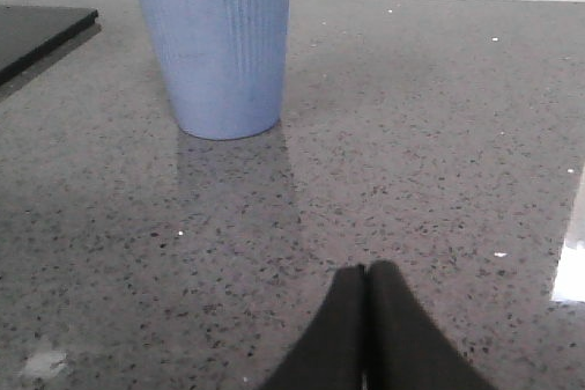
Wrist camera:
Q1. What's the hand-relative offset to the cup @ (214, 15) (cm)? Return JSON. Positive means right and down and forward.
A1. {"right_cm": -6.7, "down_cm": -3.9, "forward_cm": 16.2}

